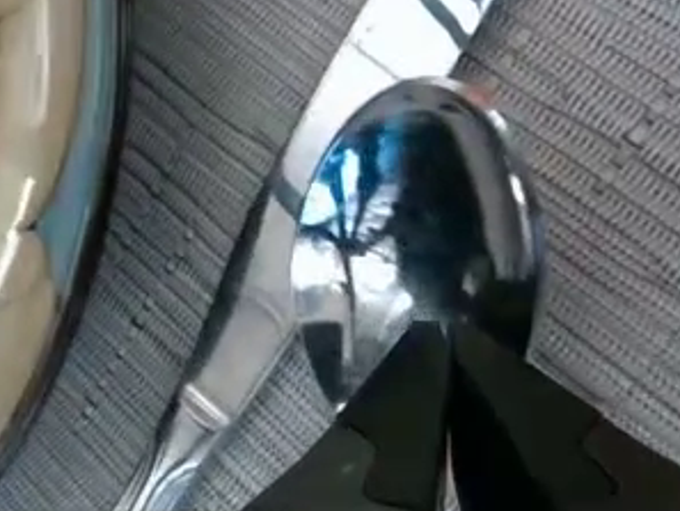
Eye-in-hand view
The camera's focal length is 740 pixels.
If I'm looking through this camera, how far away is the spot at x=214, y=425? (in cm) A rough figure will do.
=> The camera is 14 cm from the spot at x=214, y=425.
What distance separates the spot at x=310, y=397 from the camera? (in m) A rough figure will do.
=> 0.13 m, roughly.
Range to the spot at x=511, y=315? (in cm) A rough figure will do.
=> The depth is 10 cm.
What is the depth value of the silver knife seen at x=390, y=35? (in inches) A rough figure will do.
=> Close to 4 in.
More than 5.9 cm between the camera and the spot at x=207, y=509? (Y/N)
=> Y
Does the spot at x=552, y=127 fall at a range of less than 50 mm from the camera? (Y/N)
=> N
